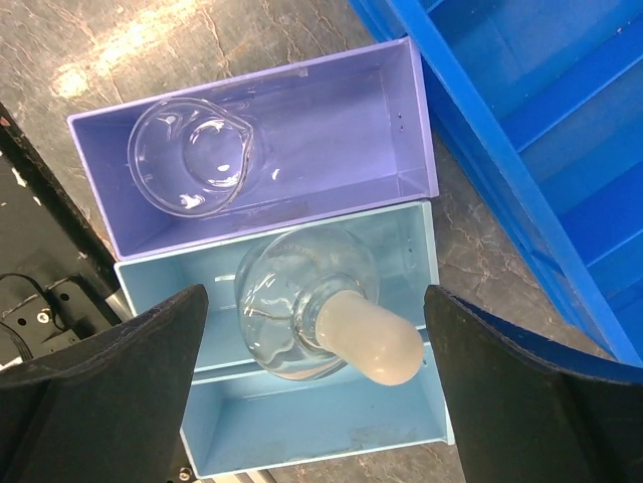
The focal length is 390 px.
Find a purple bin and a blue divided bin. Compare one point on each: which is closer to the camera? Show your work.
Purple bin: pixel (340, 118), depth ≈ 25.0 cm
Blue divided bin: pixel (248, 420), depth ≈ 29.2 cm
Depths: 25.0 < 29.2
Closer: purple bin
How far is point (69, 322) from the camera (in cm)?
29.0
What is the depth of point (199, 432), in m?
0.264
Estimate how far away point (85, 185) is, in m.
0.264
